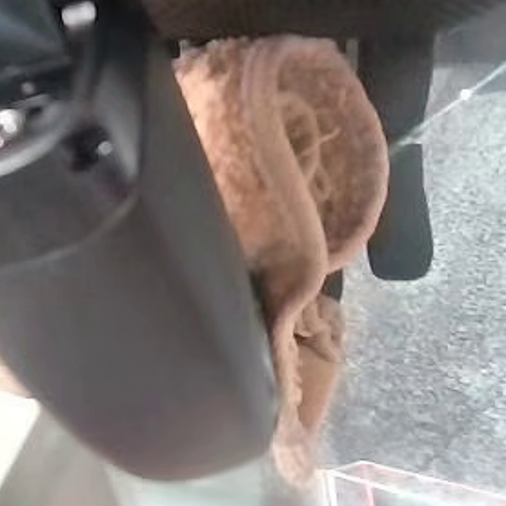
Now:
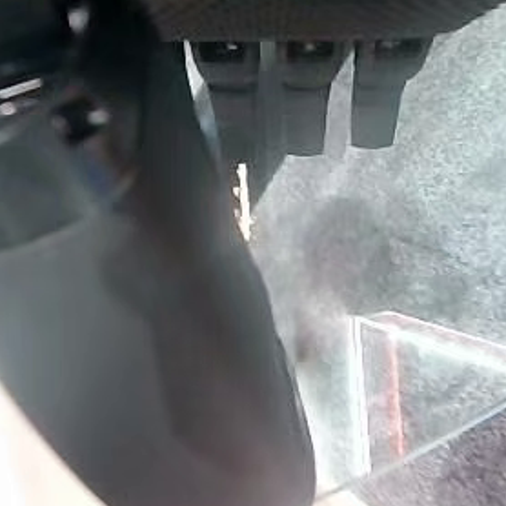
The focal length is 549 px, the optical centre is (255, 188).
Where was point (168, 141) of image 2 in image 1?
on the gripper
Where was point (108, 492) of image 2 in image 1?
on the gripper
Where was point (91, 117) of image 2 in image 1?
on the gripper
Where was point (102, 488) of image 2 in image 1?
on the gripper
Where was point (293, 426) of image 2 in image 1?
on the gripper
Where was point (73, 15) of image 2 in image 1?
on the gripper
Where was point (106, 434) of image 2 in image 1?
on the gripper
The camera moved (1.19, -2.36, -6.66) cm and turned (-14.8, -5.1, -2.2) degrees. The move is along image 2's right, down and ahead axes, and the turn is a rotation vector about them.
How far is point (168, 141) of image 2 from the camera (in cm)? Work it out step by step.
Same point in image 1: it moves with the camera, so can't triangulate
Depth by eye: about 6.7 cm
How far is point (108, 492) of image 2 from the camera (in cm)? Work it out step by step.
Same point in image 1: it moves with the camera, so can't triangulate
Depth by eye: about 9.5 cm
